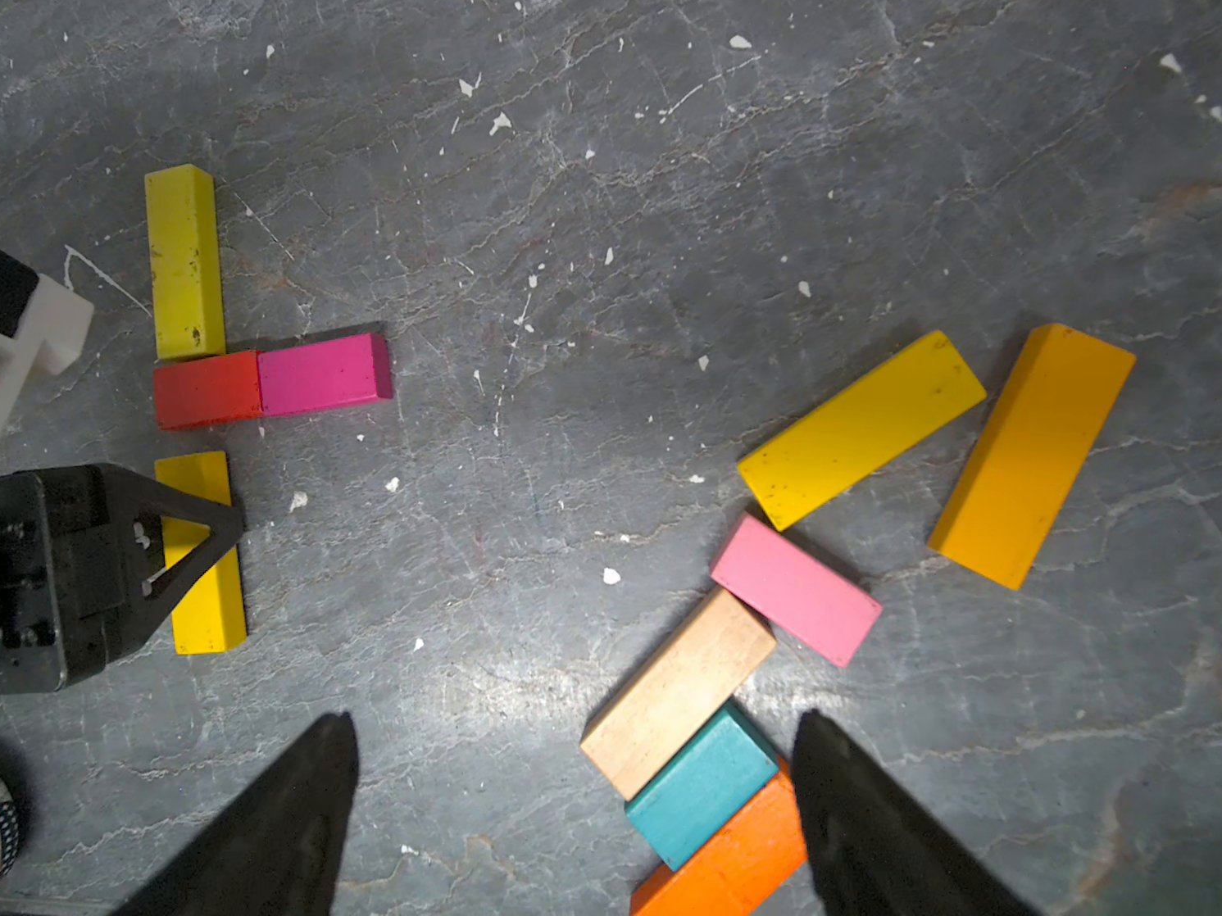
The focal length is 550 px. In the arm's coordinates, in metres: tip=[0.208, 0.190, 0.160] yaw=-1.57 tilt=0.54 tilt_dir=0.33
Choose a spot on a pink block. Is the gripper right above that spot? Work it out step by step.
Pink block: at (766, 569)
Spot straight below the gripper: (655, 564)
Error right in the image: about 0.046 m
Error up in the image: about 0.002 m
Image right, in the arm's axes = (cos(yaw), sin(yaw)) = (cos(-1.57), sin(-1.57)) = (0.001, -1.000)
Image up, in the arm's axes = (-sin(yaw), cos(yaw)) = (1.000, 0.001)
Move = error right * image right + error up * image up = 0.046 * (0.001, -1.000) + 0.002 * (1.000, 0.001) = (0.002, -0.046) m
Goal = tip + move = (0.208, 0.190) + (0.002, -0.046) = (0.210, 0.144) m
Distance to move = sqrt(0.002^2 + (-0.046)^2) = 0.046 m
Lined up (within 0.02 m)? 0.046 >= 0.02, so no
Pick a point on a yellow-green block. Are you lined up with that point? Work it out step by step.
Yellow-green block: at (181, 201)
Spot straight below the gripper: (655, 564)
Error right in the image: about -0.233 m
Error up in the image: about 0.160 m
Image right, in the arm's axes = (cos(yaw), sin(yaw)) = (cos(-1.57), sin(-1.57)) = (0.001, -1.000)
Image up, in the arm's axes = (-sin(yaw), cos(yaw)) = (1.000, 0.001)
Move = error right * image right + error up * image up = -0.233 * (0.001, -1.000) + 0.160 * (1.000, 0.001) = (0.160, 0.233) m
Goal = tip + move = (0.208, 0.190) + (0.160, 0.233) = (0.368, 0.423) m
Distance to move = sqrt(0.160^2 + 0.233^2) = 0.283 m
Lined up (within 0.02 m)? 0.283 >= 0.02, so no
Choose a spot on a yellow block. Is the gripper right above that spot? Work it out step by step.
Yellow block: at (1066, 378)
Spot straight below the gripper: (655, 564)
Error right in the image: about 0.153 m
Error up in the image: about 0.074 m
Image right, in the arm's axes = (cos(yaw), sin(yaw)) = (cos(-1.57), sin(-1.57)) = (0.001, -1.000)
Image up, in the arm's axes = (-sin(yaw), cos(yaw)) = (1.000, 0.001)
Move = error right * image right + error up * image up = 0.153 * (0.001, -1.000) + 0.074 * (1.000, 0.001) = (0.074, -0.153) m
Goal = tip + move = (0.208, 0.190) + (0.074, -0.153) = (0.282, 0.037) m
Distance to move = sqrt(0.074^2 + (-0.153)^2) = 0.170 m
Lined up (within 0.02 m)? 0.170 >= 0.02, so no
